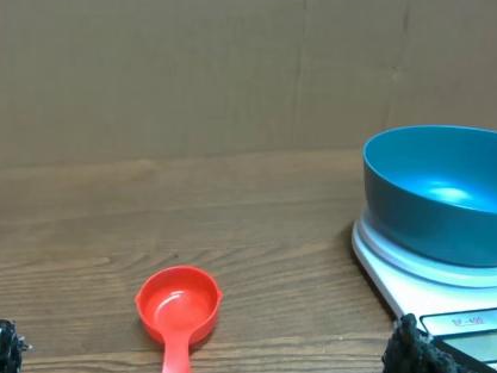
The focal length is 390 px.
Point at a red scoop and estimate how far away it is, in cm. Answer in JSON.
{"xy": [179, 294], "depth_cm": 32.7}
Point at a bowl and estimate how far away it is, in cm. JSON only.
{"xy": [478, 192], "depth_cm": 37.9}
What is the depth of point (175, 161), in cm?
60.3
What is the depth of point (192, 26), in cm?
52.0
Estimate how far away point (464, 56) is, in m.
0.56
